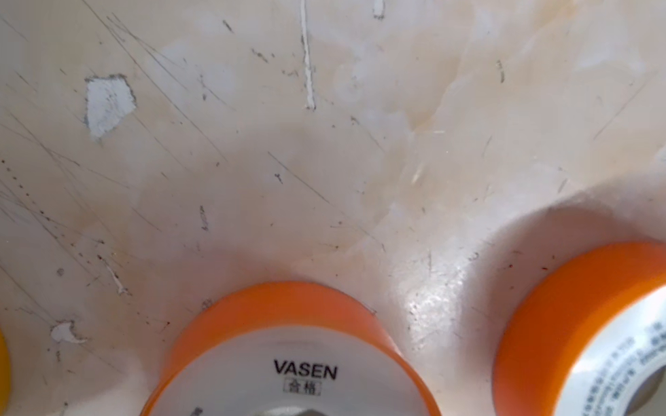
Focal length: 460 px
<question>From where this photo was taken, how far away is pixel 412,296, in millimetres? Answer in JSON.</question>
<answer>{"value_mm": 120}</answer>
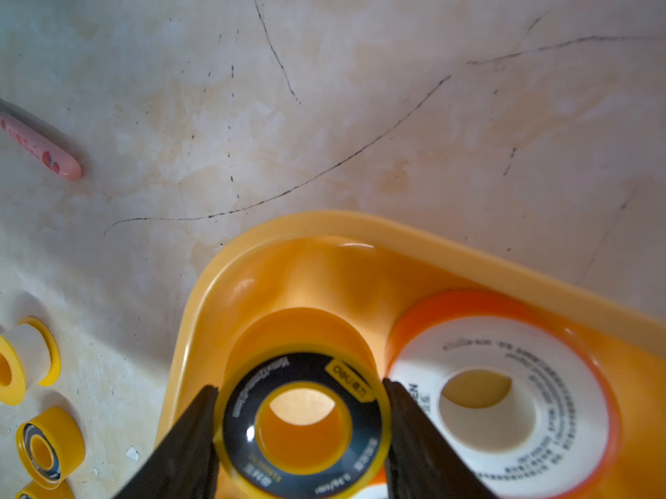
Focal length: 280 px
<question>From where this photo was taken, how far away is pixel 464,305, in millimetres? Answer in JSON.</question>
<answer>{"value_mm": 112}</answer>
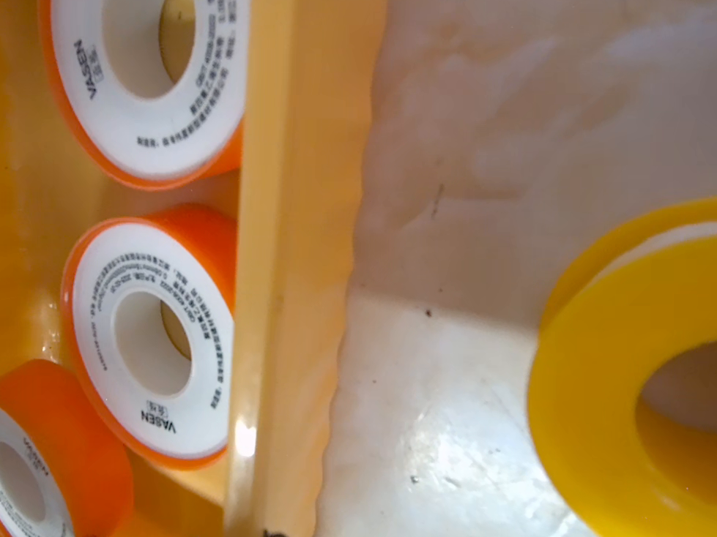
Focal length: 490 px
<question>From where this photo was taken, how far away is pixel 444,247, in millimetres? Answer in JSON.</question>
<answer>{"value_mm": 123}</answer>
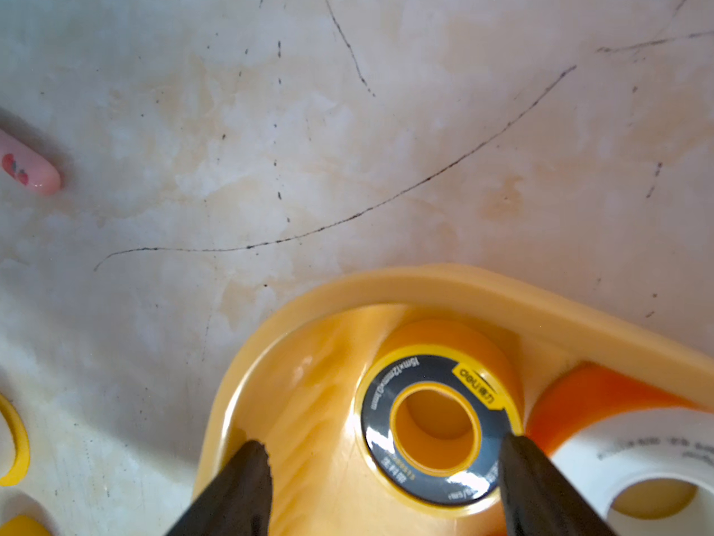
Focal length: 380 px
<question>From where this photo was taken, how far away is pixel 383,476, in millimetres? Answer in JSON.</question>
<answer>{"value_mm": 128}</answer>
